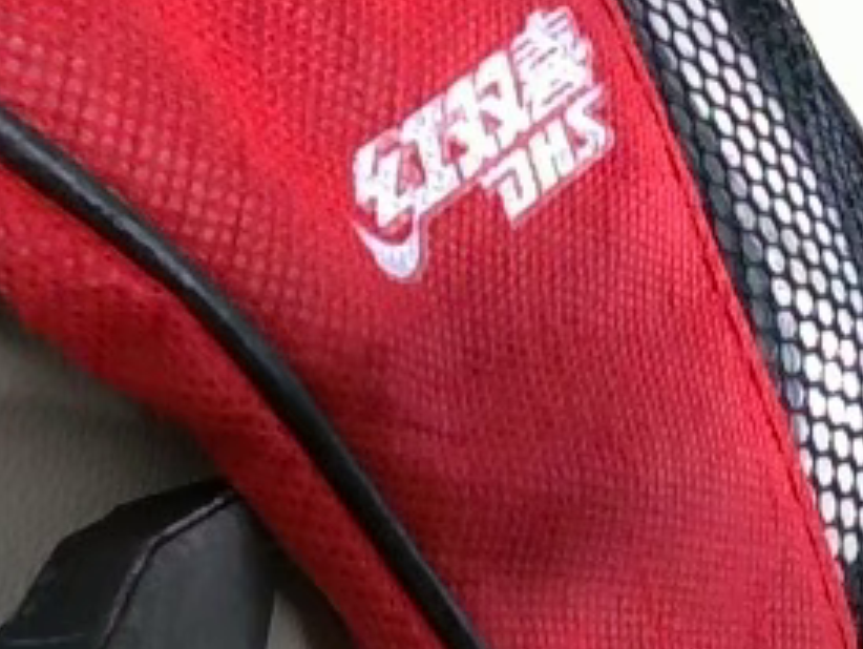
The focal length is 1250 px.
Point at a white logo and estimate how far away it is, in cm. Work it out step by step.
Location: (514, 130)
Edges: (442, 96), (531, 213)
Apparent size = √((531 - 442)² + (213 - 96)²) = 147 px
Real size ≈ 1.4 cm
Distance = focal length · real size / apparent size = 1250 · 1.4 / 147 = 11.9 cm
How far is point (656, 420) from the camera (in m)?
0.126
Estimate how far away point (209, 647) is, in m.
0.080
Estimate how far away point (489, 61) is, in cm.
11.8
